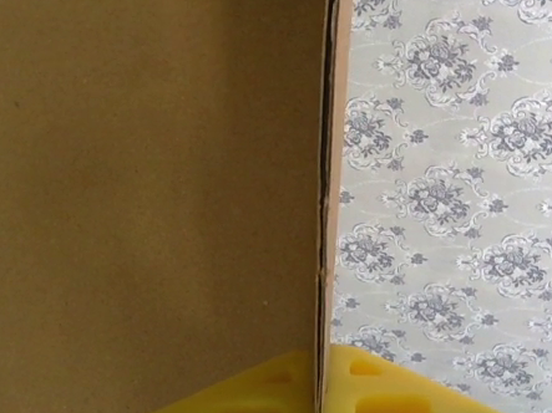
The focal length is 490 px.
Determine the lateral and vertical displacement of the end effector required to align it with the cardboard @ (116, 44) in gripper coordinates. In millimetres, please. 55 millimetres left, 51 millimetres up.
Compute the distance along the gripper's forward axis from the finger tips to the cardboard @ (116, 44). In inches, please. 2.8 inches.
